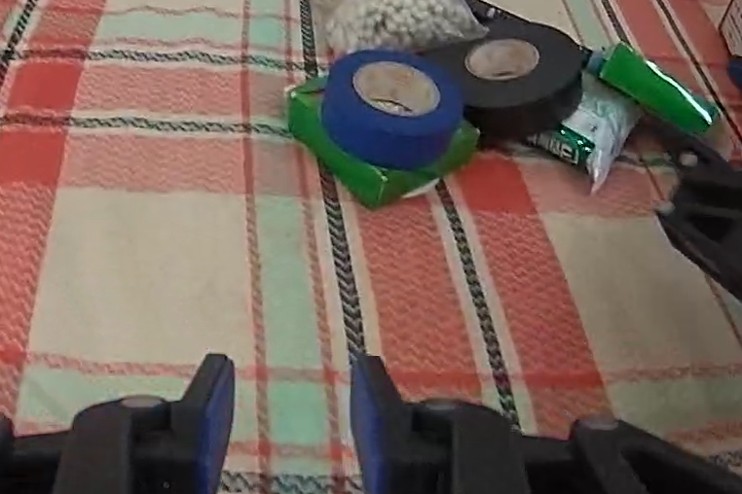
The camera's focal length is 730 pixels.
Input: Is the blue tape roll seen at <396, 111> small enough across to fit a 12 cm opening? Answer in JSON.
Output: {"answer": true}
